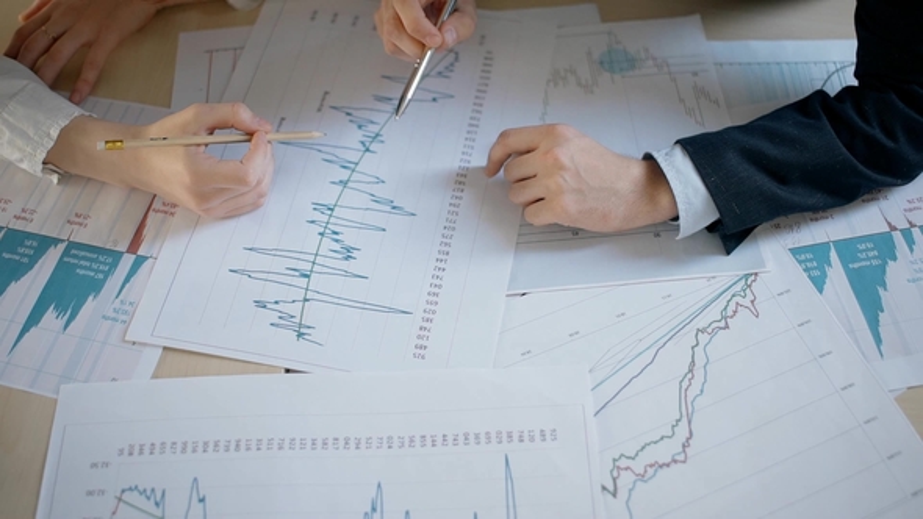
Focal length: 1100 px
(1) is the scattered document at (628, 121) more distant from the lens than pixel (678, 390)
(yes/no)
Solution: yes
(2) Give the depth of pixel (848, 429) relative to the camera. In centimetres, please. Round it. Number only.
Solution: 71
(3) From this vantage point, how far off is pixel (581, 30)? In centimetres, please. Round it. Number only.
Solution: 92
